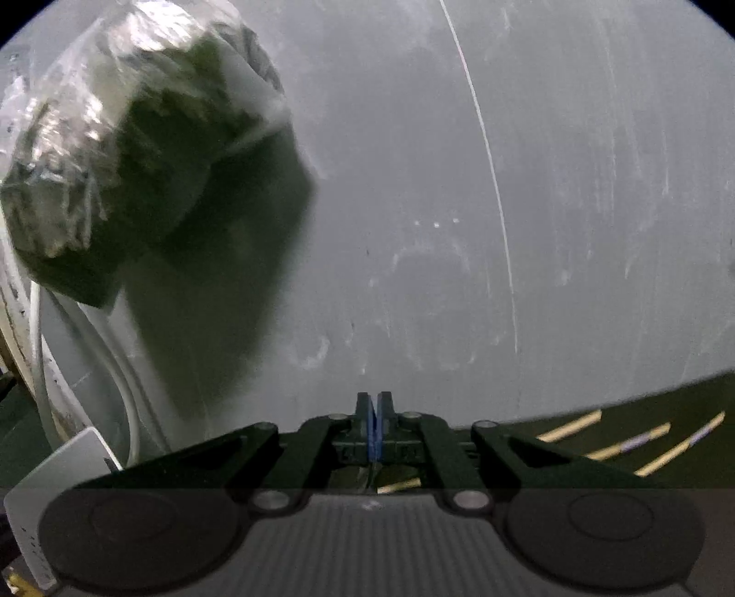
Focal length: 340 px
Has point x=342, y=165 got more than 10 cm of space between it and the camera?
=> Yes.
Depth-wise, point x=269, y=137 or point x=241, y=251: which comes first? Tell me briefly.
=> Closer: point x=269, y=137
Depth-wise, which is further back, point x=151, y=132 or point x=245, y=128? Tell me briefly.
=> Point x=245, y=128.
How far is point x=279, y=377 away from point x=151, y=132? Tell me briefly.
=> About 28.6 cm.
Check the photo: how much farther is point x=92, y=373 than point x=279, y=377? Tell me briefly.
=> About 5.7 cm further away.
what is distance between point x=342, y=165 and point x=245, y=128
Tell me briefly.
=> 8.7 cm or so.
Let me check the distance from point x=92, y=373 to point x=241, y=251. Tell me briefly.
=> Best guess: 40.0 cm.
